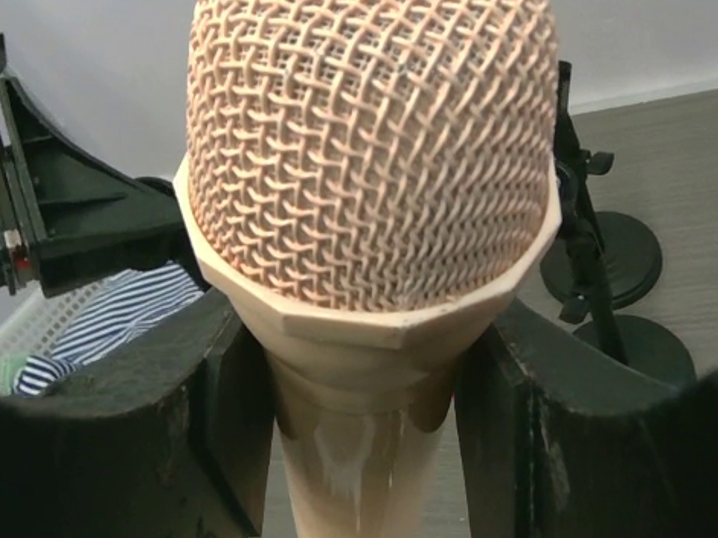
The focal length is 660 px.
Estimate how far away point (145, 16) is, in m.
0.873
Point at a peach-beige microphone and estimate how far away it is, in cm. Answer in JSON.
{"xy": [366, 186], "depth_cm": 6.9}
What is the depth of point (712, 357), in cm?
52.7
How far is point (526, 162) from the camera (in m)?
0.075
